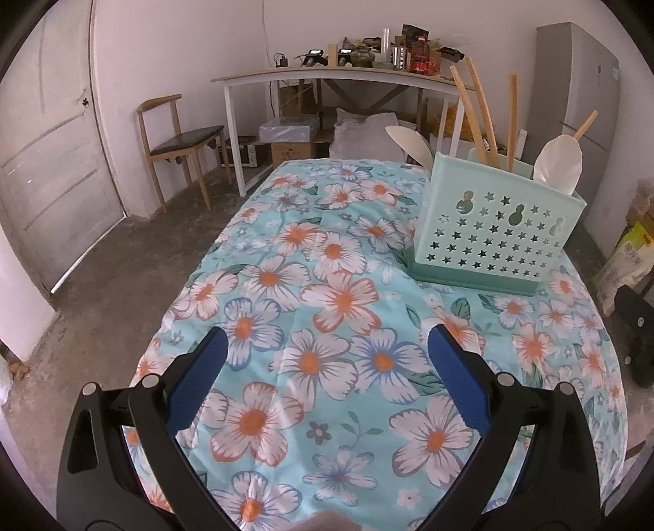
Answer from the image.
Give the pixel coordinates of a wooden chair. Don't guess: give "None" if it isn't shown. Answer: 180,139
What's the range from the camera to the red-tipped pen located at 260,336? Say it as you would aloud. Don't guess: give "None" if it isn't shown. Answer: None
